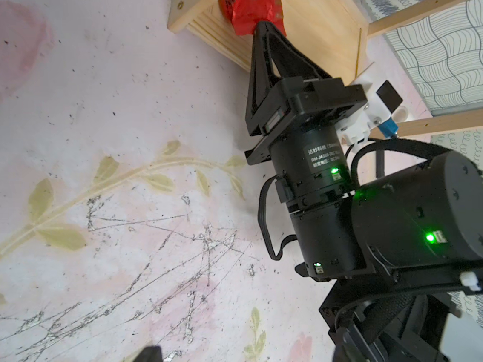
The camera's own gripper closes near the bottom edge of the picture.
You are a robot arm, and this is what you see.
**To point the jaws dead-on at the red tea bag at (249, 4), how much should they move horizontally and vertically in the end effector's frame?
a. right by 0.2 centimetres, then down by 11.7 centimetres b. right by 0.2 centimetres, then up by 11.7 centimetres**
b

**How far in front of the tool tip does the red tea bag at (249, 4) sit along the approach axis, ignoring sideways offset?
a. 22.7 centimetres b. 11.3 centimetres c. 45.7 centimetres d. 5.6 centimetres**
a

